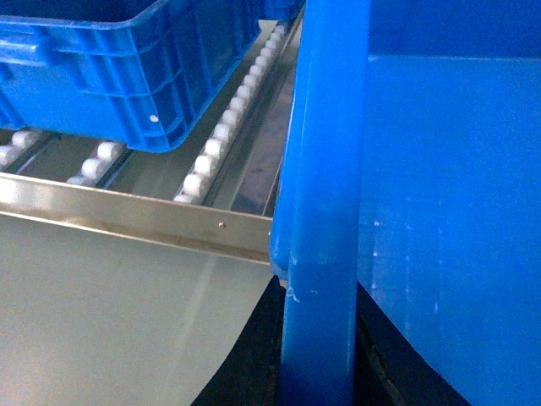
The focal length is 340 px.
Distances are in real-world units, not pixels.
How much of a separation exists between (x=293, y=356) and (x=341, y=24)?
8.5 centimetres

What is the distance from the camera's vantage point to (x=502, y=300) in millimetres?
218

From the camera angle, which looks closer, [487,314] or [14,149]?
[487,314]

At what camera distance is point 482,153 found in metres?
0.25

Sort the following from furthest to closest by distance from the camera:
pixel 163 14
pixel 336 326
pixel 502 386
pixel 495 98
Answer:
pixel 163 14 → pixel 495 98 → pixel 502 386 → pixel 336 326

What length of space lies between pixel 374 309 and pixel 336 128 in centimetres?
4.4

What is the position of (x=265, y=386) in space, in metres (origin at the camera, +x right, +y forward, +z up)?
(-0.003, 0.067, -0.035)

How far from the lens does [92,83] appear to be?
399mm

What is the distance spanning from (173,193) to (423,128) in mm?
338

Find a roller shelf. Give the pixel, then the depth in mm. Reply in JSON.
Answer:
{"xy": [134, 217], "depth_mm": 413}

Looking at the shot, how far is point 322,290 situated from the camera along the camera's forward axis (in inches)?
2.73

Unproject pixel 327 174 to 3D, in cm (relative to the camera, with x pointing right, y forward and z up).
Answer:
(1.1, 7.6, 0.8)

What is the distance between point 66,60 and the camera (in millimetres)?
379

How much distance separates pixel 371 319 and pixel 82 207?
432 mm

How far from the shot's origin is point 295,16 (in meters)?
0.71

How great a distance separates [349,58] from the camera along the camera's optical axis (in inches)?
3.39

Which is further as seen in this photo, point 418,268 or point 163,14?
point 163,14

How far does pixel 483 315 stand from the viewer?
21.6 centimetres
